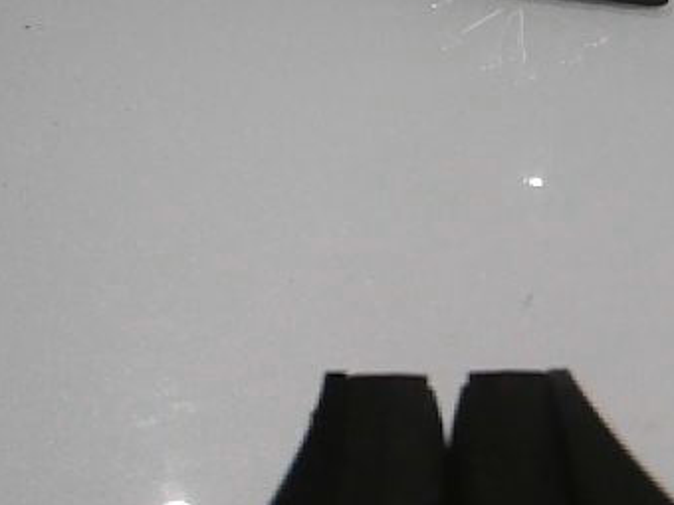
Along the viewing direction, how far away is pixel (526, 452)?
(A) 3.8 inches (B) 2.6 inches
(A)

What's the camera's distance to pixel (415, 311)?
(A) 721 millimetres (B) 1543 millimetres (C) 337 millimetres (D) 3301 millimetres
(C)

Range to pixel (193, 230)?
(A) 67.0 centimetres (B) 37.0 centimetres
(B)

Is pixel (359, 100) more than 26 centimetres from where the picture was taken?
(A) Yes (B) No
(A)

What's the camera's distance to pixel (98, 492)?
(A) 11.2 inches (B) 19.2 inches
(A)

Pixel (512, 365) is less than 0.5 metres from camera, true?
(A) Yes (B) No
(A)

